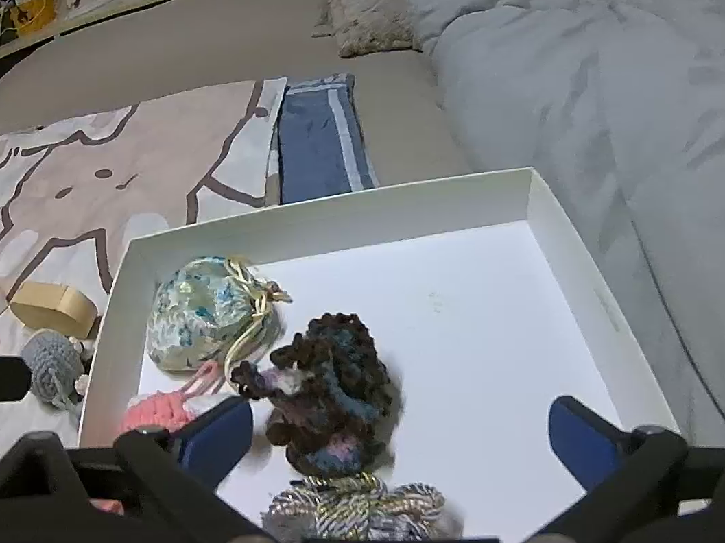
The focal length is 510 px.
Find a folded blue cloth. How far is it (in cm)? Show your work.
Location: (319, 137)
Endpoints: (277, 146), (361, 130)
Apparent size = √((361 − 277)² + (146 − 130)²) = 86 px
Real size ≈ 8.7 cm
Depth = focal length × real size / apparent size = 510 × 8.7 / 86 = 51.6 cm
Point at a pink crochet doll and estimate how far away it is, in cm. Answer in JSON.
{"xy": [162, 408], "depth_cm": 24.8}
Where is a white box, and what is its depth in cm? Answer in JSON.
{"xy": [594, 274], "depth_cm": 29.5}
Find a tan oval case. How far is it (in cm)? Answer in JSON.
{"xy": [52, 308], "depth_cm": 32.4}
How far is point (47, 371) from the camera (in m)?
0.286
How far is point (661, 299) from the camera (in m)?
0.266
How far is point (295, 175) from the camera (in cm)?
45.3
